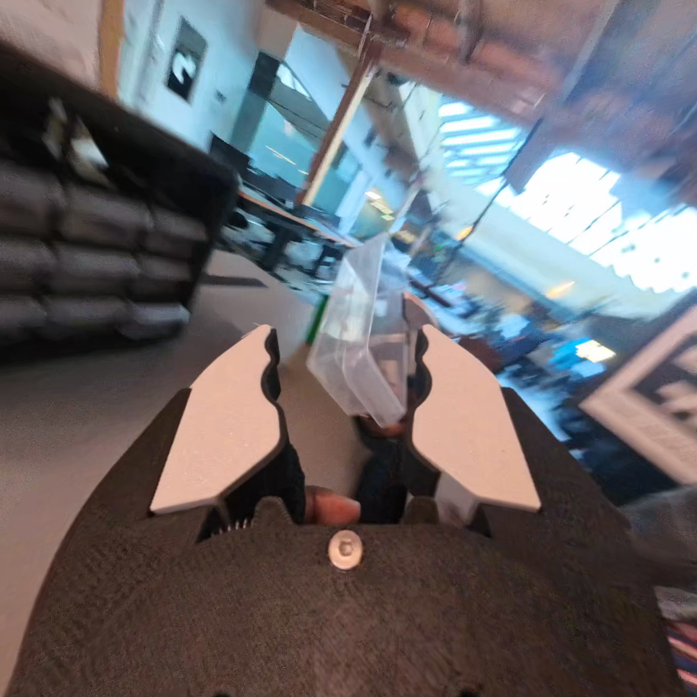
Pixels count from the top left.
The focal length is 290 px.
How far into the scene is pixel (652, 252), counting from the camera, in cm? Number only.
382.4
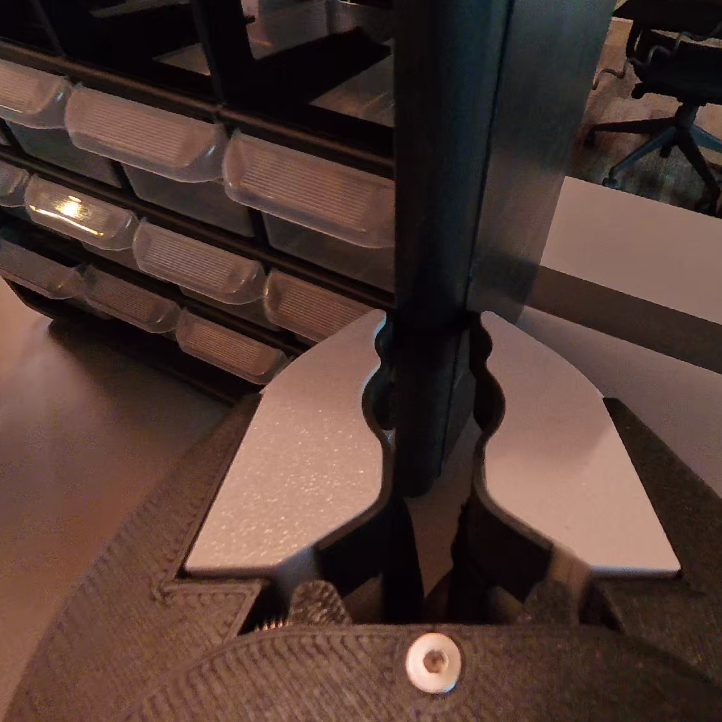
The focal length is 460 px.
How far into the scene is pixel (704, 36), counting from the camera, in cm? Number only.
104.7
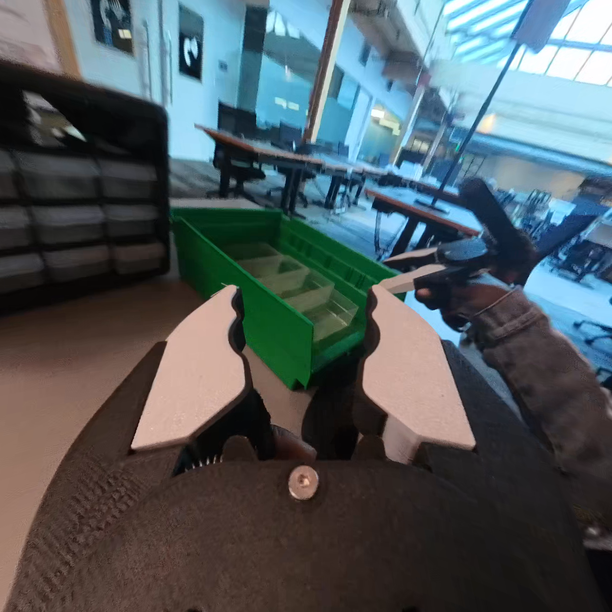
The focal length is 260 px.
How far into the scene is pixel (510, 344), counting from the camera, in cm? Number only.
30.8
